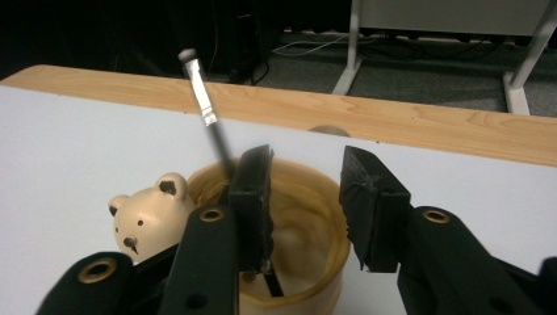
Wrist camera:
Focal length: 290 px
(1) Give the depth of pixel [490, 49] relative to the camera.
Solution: Around 166.6 cm.
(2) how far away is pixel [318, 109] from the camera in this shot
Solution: Estimated at 32.7 cm.
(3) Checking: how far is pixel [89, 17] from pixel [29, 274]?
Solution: About 137.5 cm.
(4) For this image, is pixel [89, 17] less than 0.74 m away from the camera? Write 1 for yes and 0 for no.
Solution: 0
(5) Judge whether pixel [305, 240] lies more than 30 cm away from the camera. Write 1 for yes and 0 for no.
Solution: 0
